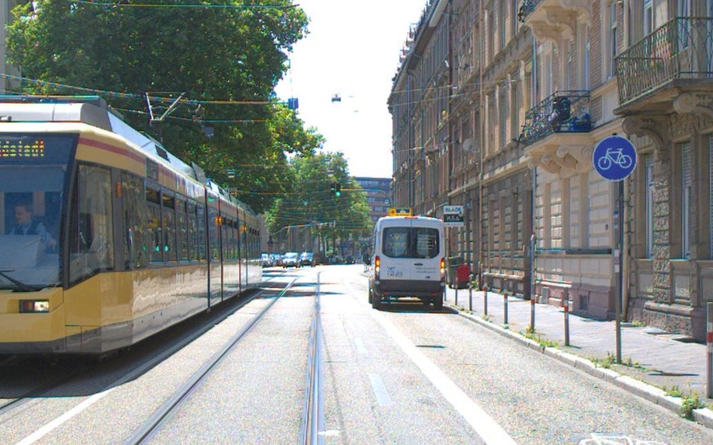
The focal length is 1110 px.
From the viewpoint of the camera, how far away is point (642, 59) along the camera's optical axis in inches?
784

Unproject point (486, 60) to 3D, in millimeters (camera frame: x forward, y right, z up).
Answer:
(43812, 5086, 6060)

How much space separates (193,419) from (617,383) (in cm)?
583

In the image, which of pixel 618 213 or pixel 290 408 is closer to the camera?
pixel 290 408

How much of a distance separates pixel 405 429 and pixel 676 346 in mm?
8914

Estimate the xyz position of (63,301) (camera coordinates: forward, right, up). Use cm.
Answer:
(1311, -345, -89)

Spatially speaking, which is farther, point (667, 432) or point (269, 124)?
point (269, 124)

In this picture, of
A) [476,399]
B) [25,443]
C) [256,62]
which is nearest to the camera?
[25,443]

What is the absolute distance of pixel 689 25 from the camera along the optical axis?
19.9 meters

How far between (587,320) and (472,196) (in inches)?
941

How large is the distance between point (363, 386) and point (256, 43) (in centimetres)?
3865

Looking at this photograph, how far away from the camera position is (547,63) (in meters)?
32.8

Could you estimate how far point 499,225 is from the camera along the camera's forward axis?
40935 millimetres

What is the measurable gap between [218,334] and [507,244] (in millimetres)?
19551

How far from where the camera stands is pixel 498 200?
4115cm

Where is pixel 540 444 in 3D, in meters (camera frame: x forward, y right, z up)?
(9.19, 1.53, -1.76)

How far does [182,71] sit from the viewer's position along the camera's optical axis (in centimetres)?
4607

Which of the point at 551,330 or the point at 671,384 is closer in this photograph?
the point at 671,384

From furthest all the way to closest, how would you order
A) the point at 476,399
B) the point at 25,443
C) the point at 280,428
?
the point at 476,399
the point at 280,428
the point at 25,443

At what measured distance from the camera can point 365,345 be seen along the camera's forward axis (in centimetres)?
1888

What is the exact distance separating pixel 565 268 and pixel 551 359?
1341 centimetres

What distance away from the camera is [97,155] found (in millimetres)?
13968

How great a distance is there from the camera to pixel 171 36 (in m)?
43.9
